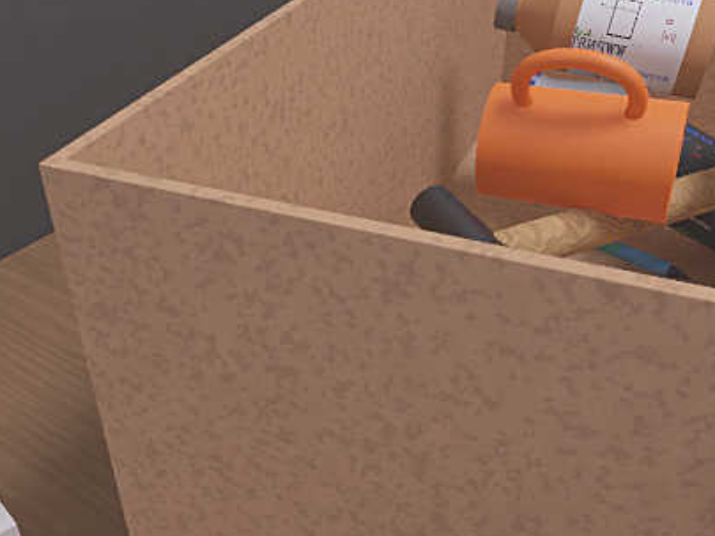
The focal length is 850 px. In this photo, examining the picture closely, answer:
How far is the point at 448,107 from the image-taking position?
25.81 inches

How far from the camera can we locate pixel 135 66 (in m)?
0.672

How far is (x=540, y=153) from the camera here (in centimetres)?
46.5

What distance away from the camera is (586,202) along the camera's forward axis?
473mm

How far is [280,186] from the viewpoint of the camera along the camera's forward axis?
1.319ft

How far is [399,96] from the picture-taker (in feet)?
1.768

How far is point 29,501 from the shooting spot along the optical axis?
0.426 meters

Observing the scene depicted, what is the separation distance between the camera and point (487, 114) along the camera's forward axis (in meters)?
0.476
